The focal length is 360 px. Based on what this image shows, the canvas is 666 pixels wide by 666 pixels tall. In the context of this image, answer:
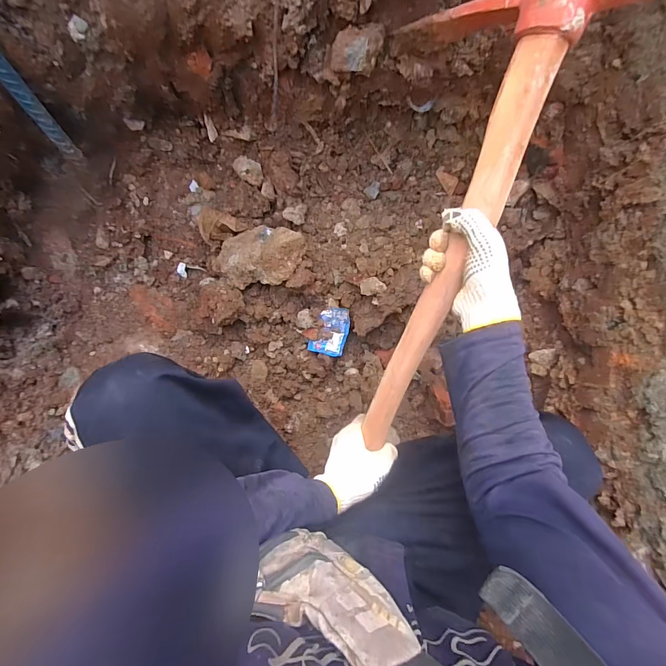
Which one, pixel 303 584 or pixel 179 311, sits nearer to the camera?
pixel 303 584

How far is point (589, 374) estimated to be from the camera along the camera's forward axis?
567mm

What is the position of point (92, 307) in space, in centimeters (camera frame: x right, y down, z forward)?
(-48.8, -5.2, 73.0)

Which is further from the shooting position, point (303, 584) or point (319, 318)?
point (319, 318)

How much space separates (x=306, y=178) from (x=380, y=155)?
0.564 ft

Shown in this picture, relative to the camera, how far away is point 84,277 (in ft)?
2.374

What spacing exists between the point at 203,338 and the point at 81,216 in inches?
13.61

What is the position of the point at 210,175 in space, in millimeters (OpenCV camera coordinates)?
(-261, -336, 768)

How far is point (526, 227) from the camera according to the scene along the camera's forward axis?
2.331ft

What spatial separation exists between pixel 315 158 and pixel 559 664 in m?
0.783

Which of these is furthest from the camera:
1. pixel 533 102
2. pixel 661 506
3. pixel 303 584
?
pixel 661 506

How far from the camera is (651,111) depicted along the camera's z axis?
0.497 m

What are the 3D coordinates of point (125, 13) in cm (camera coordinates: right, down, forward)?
(-28.4, -43.9, 49.3)

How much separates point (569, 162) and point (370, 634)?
2.430 feet

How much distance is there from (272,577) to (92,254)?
726 millimetres

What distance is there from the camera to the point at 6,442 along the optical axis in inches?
23.74

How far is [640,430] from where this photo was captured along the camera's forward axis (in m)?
0.478

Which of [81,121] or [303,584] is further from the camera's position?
[81,121]

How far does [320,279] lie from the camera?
27.69 inches

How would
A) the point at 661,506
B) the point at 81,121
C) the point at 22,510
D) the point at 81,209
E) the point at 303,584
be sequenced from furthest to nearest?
the point at 81,209, the point at 81,121, the point at 22,510, the point at 661,506, the point at 303,584

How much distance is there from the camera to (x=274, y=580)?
0.313 meters

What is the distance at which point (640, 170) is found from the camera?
1.594 feet

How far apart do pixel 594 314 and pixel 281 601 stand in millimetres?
577
